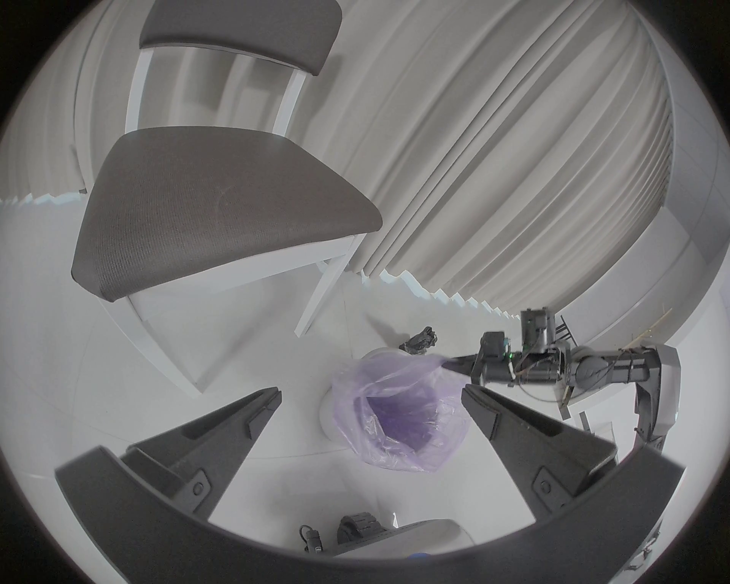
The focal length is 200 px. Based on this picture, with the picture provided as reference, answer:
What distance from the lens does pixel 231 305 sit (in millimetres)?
526

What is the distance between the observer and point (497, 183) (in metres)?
0.67

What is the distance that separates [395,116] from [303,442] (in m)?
0.93

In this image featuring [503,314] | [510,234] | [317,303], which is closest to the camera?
[317,303]

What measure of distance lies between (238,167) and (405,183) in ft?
1.79

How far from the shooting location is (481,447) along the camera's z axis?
2.061ft

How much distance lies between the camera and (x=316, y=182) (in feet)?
0.90

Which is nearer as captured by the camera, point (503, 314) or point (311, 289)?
point (311, 289)

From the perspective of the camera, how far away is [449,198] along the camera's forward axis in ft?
2.34

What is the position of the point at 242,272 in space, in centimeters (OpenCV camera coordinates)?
(-13.3, -2.2, 19.2)

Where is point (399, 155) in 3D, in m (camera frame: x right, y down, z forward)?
(0.116, -0.461, 0.571)

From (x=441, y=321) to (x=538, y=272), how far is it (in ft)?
3.10

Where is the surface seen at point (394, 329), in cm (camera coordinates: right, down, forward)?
(12.5, 15.6, 81.8)

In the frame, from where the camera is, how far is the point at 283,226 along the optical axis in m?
0.18

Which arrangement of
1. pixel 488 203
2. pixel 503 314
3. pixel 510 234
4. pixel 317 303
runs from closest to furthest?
pixel 317 303, pixel 488 203, pixel 510 234, pixel 503 314

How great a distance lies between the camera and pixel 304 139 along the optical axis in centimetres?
48.4

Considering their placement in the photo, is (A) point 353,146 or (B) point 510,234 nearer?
(A) point 353,146

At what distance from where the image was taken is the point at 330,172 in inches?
13.43

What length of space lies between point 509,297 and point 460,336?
2.454ft

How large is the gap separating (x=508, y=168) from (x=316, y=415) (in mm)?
1121

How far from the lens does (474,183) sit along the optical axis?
0.65 m

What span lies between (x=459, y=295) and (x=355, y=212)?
1218mm

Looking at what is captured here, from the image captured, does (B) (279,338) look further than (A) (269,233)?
Yes
